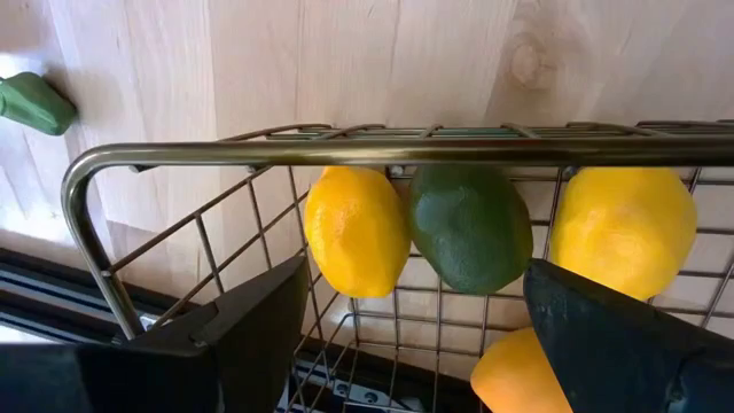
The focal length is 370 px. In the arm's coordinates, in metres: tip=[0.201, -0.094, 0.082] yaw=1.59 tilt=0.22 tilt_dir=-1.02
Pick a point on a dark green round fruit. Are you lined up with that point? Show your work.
Dark green round fruit: at (470, 230)
Where the gripper would land: (419, 199)
Error right in the image ≈ 0.022 m
Error up in the image ≈ -0.009 m
Image right, in the arm's axes = (cos(yaw), sin(yaw)) = (cos(1.59), sin(1.59)) = (-0.019, 1.000)
Image up, in the arm's axes = (-sin(yaw), cos(yaw)) = (-1.000, -0.019)
Move = error right × image right + error up × image up = 0.022 × (-0.019, 1.000) + (-0.009) × (-1.000, -0.019) = (0.009, 0.022) m
Target = tip + move = (0.201, -0.094) + (0.009, 0.022) = (0.210, -0.072) m
Length of the move = √(0.009² + 0.022²) = 0.024 m
Lined up (within 0.02 m)? 0.024 ≥ 0.02, so no
